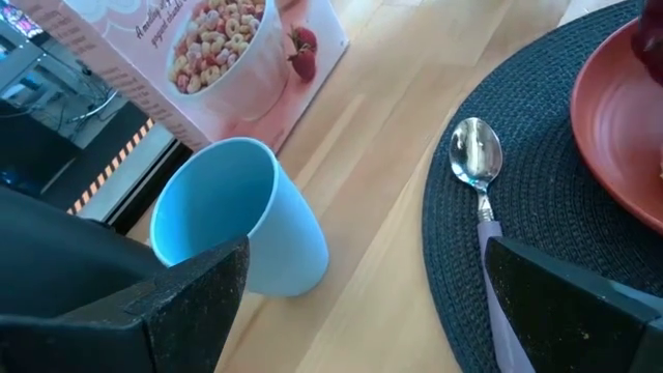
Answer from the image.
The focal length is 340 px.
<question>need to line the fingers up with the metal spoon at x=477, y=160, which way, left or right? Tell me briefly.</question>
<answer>To line up with the metal spoon at x=477, y=160, the gripper must shift right.</answer>
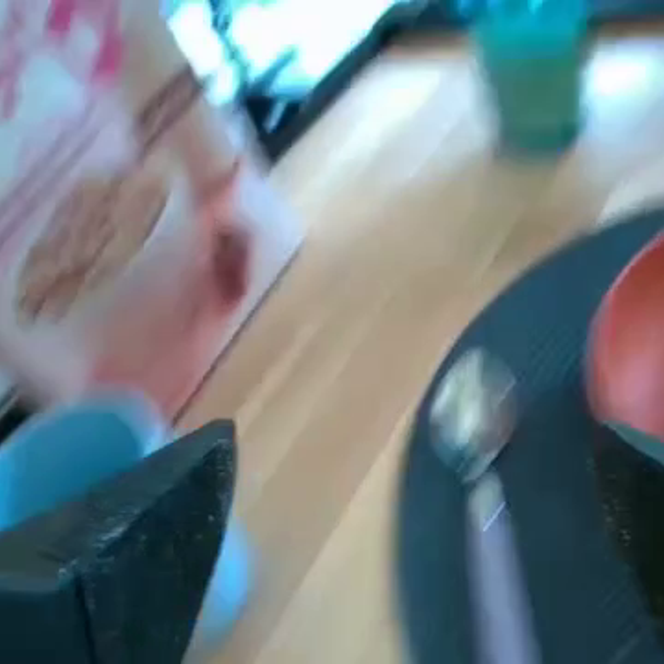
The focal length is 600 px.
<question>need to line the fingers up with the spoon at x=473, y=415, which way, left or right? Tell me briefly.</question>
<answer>To line up with the spoon at x=473, y=415, the gripper must shift right.</answer>
